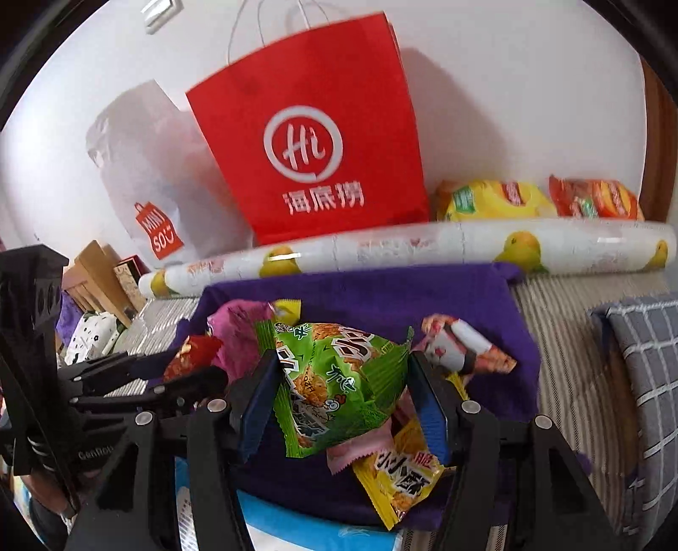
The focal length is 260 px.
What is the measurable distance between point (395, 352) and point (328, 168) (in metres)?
0.20

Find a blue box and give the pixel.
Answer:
[314,530]

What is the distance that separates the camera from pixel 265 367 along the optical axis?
0.10 m

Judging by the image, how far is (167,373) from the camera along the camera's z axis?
138 millimetres

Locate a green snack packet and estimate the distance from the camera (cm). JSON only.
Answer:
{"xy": [339, 382], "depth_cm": 9.6}

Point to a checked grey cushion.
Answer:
(644,382)

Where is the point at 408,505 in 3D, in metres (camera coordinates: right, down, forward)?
(0.032, 0.107, 0.093)

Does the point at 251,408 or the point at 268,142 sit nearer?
the point at 251,408

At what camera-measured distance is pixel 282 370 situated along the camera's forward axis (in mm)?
108

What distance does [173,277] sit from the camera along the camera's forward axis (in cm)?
33.5

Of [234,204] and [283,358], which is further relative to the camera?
[234,204]

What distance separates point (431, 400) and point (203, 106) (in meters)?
0.32

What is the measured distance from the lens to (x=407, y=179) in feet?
0.79

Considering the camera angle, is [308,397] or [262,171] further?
[262,171]

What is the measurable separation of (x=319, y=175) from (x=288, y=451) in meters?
0.24

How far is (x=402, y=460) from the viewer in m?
0.11

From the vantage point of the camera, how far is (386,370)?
102mm

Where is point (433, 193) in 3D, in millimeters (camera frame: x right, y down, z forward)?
(128, -136, 342)

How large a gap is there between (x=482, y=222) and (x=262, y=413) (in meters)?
0.23

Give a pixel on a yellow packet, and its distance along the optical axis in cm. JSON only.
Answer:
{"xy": [403, 479], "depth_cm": 10.3}

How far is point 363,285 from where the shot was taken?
25.4cm
